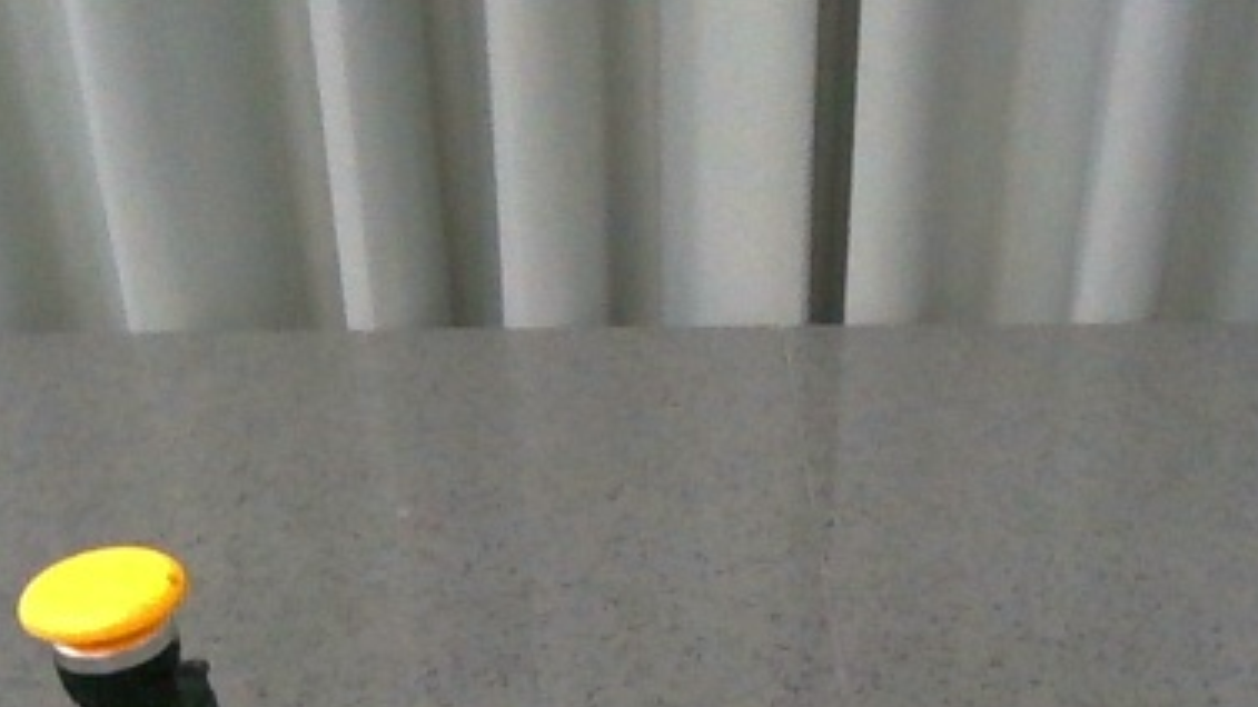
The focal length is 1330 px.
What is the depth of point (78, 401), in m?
0.593
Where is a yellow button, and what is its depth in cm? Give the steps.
Location: (105, 598)
Edge pixels: (21, 598), (181, 598)
Span in pixels = 181 − 21 = 160 px
Real span ≈ 3.7 cm
Distance from the camera = focal length × real span ÷ span in pixels = 1330 × 3.7 ÷ 160 = 30.8 cm
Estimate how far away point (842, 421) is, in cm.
56.9
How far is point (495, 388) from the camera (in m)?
0.600
